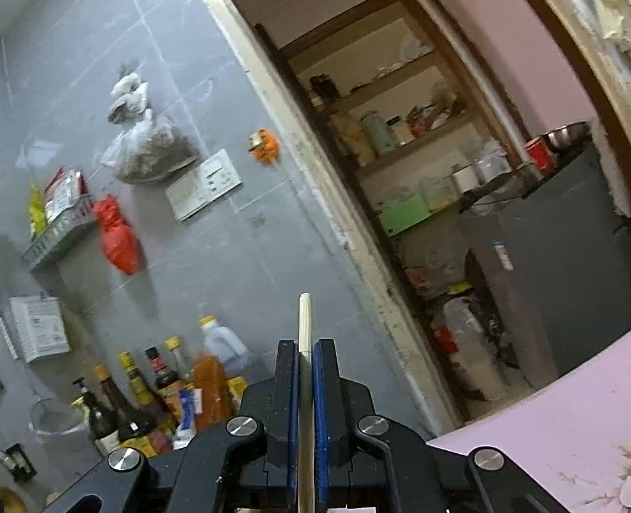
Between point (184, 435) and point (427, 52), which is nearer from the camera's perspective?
point (184, 435)

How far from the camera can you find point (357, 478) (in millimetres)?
66

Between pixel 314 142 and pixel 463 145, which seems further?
pixel 463 145

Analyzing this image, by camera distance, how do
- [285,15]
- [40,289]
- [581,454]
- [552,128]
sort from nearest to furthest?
[581,454], [40,289], [552,128], [285,15]

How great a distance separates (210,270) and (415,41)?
175.2cm

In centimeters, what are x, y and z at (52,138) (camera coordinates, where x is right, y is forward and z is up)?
(-75.6, 86.3, 34.3)

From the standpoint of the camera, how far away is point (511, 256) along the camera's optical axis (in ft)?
3.345

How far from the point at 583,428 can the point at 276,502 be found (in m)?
0.366

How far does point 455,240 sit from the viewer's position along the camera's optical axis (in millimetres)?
1864

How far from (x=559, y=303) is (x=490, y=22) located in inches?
44.68

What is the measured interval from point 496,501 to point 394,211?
182.8cm

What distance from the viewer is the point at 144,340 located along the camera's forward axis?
33.72 inches

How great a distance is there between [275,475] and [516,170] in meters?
1.910

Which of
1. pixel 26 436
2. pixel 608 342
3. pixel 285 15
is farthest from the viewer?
pixel 285 15

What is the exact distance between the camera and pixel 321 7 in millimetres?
1802

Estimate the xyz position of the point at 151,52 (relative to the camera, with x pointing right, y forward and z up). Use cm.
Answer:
(-39.4, 76.4, 49.8)

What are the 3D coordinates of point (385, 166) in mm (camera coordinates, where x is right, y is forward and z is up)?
(380, 1996, 486)

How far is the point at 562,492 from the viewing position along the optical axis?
0.225 metres

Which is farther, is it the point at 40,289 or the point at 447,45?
the point at 447,45

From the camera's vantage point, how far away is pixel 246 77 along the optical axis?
0.731 m

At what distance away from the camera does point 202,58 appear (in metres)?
0.742

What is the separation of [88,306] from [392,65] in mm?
1840

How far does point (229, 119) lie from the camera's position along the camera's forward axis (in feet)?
2.448
